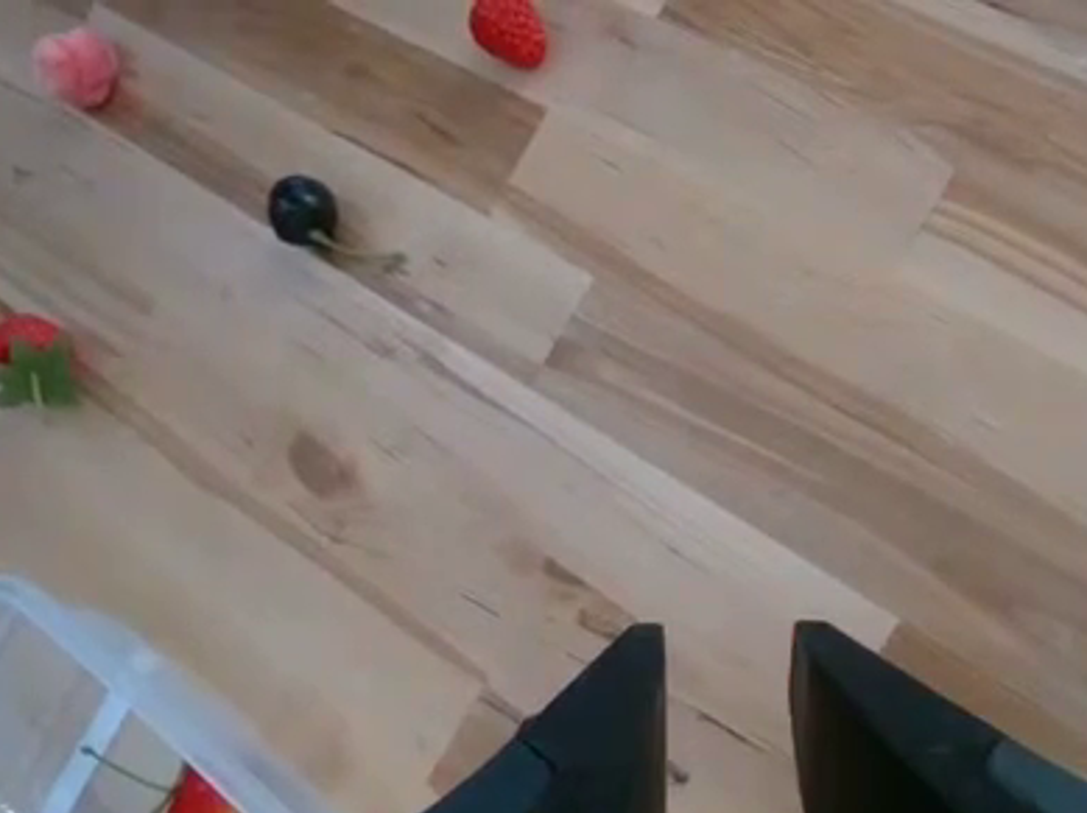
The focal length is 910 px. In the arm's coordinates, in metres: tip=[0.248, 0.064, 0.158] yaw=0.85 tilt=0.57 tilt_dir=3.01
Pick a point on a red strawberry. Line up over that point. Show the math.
Red strawberry: at (526, 51)
Where the gripper would land: (887, 630)
Gap right in the picture ~ -0.116 m
Gap up in the picture ~ 0.202 m
Picture right, in the arm's axes = (cos(yaw), sin(yaw)) = (cos(0.85), sin(0.85)) = (0.660, 0.751)
Picture up, in the arm's axes = (-sin(yaw), cos(yaw)) = (-0.751, 0.660)
Move = gap right * picture right + gap up * picture up = -0.116 * (0.660, 0.751) + 0.202 * (-0.751, 0.660) = (-0.228, 0.046) m
Goal = tip + move = (0.248, 0.064) + (-0.228, 0.046) = (0.020, 0.110) m
Length of the move = sqrt((-0.228)**2 + 0.046**2) = 0.233 m
Already lined up (within 0.02 m)? 0.233 >= 0.02, so no
